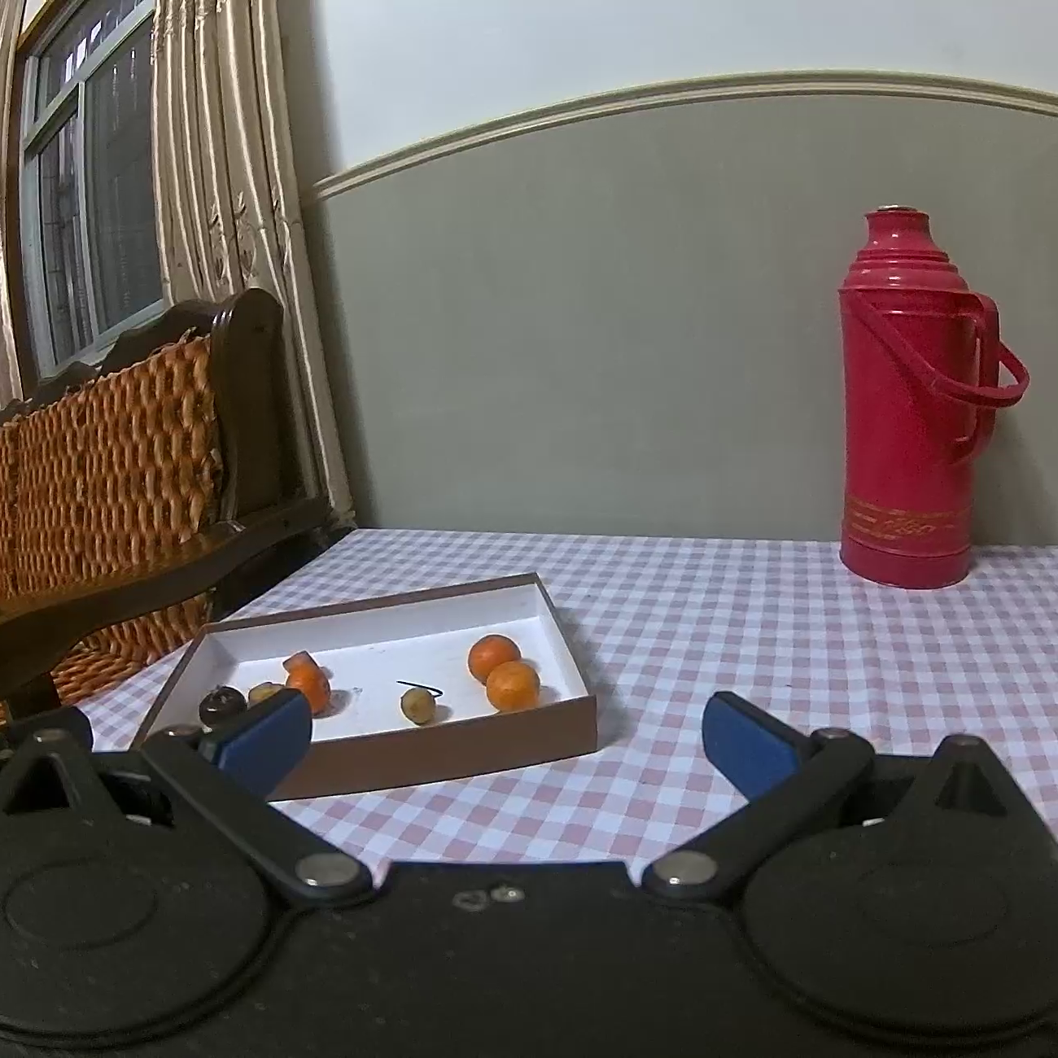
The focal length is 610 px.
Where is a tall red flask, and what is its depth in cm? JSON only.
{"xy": [923, 351], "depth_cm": 42.4}
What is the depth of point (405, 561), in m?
0.768
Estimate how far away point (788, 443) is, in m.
0.650
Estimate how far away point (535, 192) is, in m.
0.669
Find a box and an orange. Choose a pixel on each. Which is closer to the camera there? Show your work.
Box: at (417, 637), depth ~ 55.6 cm
Orange: at (512, 684), depth ~ 41.9 cm
Depths: 41.9 < 55.6
Closer: orange
